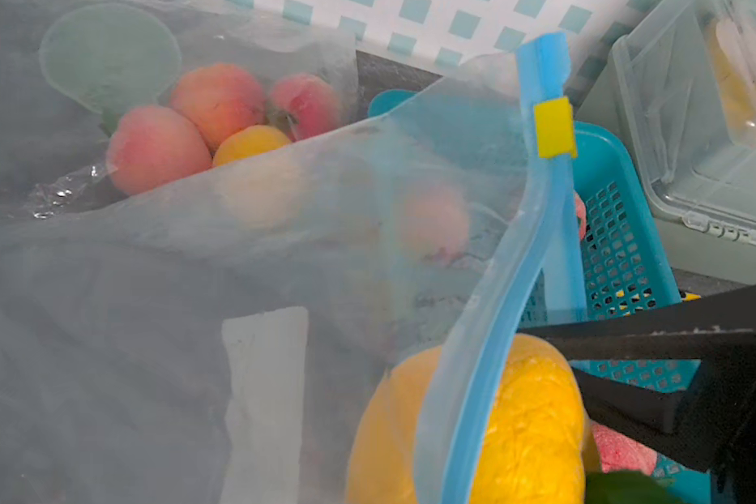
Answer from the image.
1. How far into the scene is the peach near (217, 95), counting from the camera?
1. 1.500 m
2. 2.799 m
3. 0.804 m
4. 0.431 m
4
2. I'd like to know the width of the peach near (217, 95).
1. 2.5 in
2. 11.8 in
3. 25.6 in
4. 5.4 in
1
